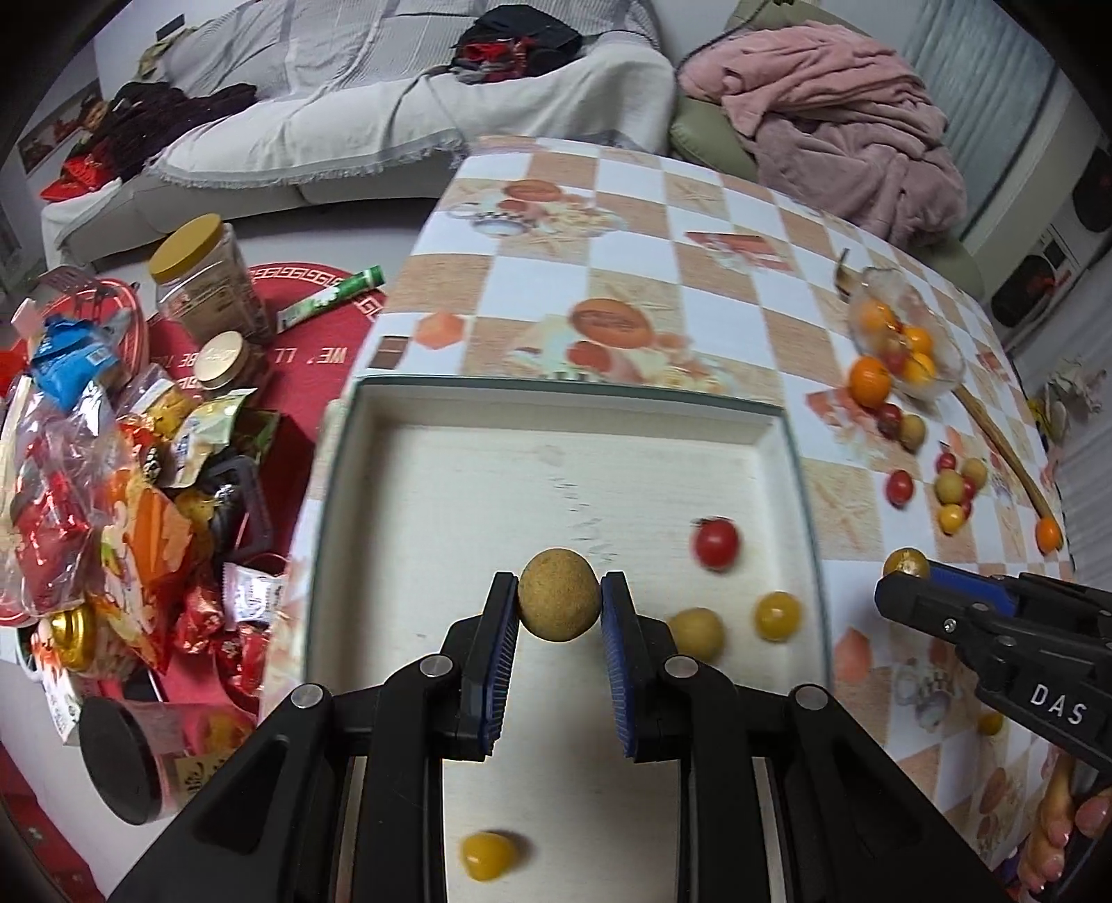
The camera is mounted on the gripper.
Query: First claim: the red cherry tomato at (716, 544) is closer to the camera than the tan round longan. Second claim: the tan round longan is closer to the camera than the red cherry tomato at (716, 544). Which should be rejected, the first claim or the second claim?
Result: the first claim
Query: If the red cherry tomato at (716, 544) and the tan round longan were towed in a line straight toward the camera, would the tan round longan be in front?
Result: yes
